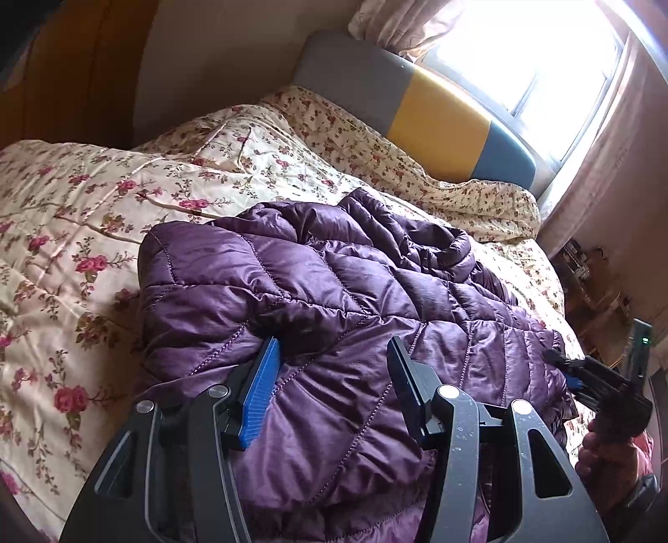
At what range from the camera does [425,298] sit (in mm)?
183

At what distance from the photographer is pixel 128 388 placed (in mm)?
113

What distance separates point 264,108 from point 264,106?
0.068 m

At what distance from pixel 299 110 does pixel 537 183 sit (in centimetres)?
138.8

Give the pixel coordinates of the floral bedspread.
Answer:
(75, 217)

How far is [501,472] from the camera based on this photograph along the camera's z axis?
0.049m

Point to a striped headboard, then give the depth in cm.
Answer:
[434, 125], 77.5 cm

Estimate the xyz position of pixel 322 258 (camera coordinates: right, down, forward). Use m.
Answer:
(-0.007, -0.015, 0.182)

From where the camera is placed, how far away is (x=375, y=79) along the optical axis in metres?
0.693

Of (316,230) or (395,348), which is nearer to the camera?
(395,348)

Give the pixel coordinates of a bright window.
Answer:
(526, 54)

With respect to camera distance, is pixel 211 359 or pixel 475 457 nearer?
pixel 475 457

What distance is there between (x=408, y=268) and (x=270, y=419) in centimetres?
20.6

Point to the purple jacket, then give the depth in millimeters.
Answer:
[342,301], 156 millimeters

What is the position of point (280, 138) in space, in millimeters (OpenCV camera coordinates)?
(-127, -346, 557)

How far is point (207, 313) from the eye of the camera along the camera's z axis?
111mm

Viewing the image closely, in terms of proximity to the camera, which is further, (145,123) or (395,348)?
(145,123)

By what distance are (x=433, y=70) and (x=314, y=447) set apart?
1343 mm

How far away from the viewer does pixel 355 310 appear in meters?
0.157

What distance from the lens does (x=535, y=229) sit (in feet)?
3.143

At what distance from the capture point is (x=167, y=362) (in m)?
0.098
